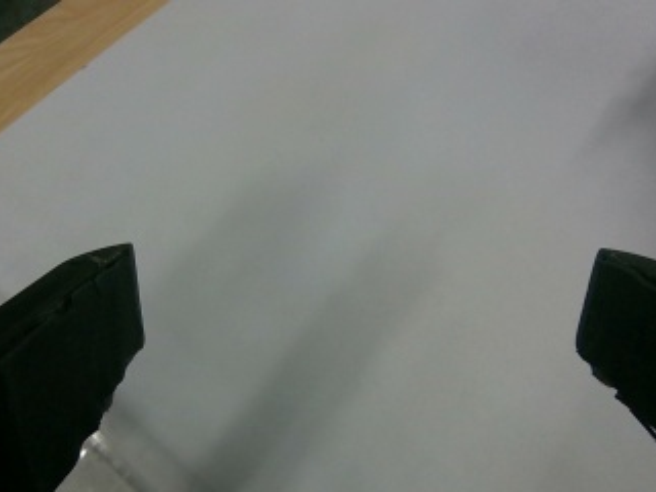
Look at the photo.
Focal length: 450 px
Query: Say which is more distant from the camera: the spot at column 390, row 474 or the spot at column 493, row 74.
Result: the spot at column 493, row 74
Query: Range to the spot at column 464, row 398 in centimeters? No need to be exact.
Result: around 23 centimetres
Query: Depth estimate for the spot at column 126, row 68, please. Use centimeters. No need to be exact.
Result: around 31 centimetres
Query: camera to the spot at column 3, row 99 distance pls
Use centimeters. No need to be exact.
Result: around 30 centimetres
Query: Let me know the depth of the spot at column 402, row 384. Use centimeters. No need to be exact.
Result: around 24 centimetres
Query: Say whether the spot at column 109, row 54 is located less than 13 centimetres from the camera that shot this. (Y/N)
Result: N
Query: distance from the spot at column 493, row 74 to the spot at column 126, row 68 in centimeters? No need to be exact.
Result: around 26 centimetres
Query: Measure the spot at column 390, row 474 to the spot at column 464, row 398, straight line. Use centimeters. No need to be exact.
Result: around 5 centimetres
